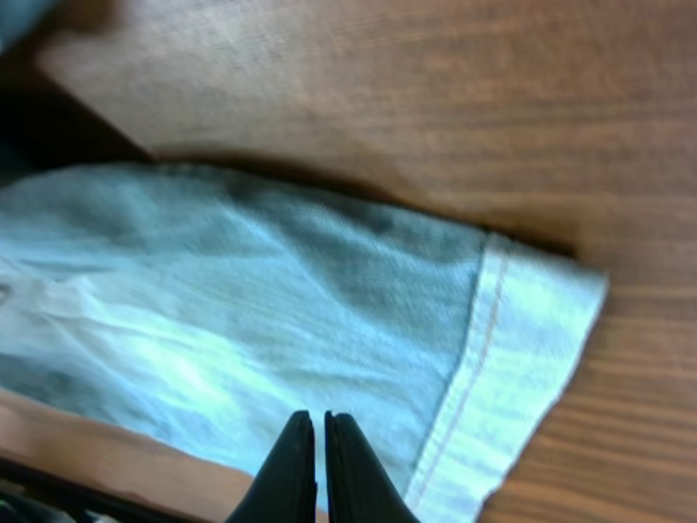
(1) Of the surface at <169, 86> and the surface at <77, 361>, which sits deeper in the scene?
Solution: The surface at <77, 361>.
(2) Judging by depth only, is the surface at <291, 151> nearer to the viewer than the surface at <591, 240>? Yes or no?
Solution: No.
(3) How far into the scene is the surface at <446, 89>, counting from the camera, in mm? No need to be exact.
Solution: Roughly 134 millimetres.
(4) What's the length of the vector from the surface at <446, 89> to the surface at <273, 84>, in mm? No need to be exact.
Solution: Roughly 56 millimetres.
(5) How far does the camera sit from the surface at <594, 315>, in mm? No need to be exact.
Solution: Roughly 148 millimetres.
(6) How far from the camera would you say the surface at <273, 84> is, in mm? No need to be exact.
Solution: Roughly 153 millimetres.
